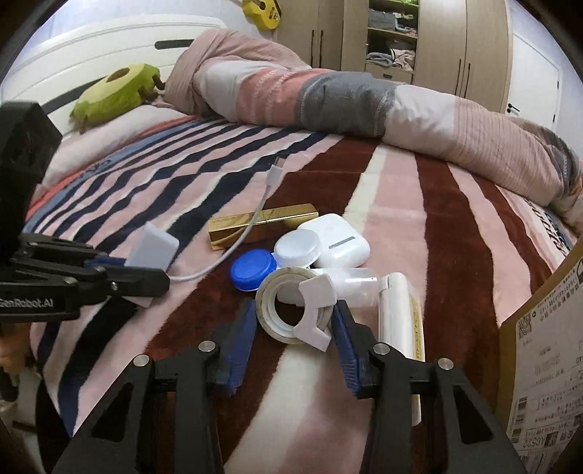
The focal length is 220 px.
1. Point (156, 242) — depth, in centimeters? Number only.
12.5
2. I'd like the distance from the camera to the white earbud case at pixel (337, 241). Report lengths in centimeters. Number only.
15.1
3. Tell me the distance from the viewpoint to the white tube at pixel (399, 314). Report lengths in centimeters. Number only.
9.7
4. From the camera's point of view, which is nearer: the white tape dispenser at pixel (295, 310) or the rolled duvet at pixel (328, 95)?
white tape dispenser
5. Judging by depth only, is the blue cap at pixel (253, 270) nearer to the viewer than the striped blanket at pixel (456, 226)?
Yes.
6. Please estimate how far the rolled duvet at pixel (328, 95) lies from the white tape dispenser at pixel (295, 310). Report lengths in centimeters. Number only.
42.2
